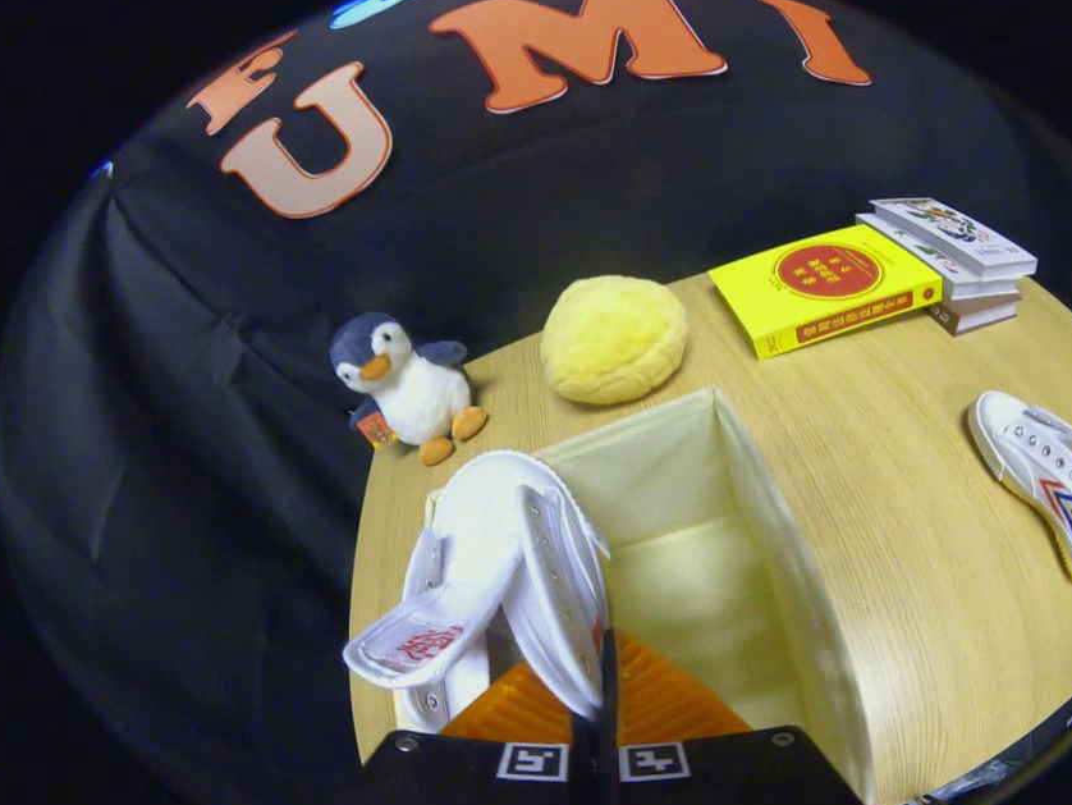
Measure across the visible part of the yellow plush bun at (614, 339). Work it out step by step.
Actual size ≈ 15.0 cm
Opposite edges: (541, 339), (686, 339)
Apparent size = 686 − 541 = 145 px
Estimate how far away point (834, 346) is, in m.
0.41
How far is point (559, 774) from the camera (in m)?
0.06
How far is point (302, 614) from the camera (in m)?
0.72
